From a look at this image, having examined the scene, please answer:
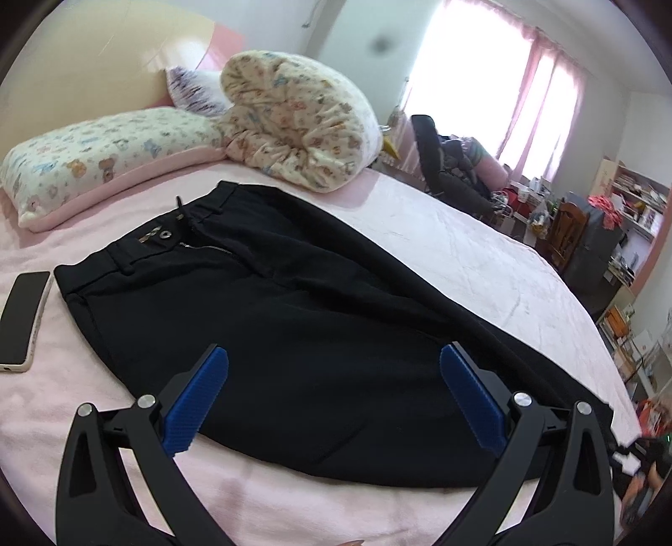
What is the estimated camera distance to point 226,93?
1.898ft

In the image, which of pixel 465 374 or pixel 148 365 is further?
pixel 148 365

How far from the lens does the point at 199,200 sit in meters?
0.394

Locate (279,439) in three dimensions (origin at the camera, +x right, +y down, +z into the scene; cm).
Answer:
(-4.0, 11.8, 15.5)

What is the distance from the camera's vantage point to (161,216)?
0.329m

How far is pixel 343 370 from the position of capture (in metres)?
0.234

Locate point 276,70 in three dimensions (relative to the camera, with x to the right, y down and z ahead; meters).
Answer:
(-0.157, -0.540, 0.513)

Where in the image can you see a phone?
(21,318)

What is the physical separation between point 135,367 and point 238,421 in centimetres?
9.4

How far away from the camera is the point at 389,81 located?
1843 millimetres

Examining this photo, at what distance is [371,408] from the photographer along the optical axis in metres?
0.206

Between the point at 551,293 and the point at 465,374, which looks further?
the point at 551,293

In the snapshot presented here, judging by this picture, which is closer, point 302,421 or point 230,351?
point 302,421

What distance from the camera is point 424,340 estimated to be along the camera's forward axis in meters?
0.308

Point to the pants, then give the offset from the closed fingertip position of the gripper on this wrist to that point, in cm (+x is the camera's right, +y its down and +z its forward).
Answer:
(293,336), offset (-4.1, 2.6, 11.8)

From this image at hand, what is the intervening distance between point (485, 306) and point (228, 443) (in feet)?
1.667

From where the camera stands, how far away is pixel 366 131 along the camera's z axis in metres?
0.625

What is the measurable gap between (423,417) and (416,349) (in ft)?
0.312

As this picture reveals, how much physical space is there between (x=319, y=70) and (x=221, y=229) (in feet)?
1.897

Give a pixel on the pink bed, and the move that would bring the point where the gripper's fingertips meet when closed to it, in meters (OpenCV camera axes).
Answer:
[462,251], offset (0.365, -0.100, 0.547)

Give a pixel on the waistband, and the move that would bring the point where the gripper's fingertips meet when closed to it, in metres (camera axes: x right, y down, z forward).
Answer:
[139,256], offset (-0.225, -0.056, 0.103)
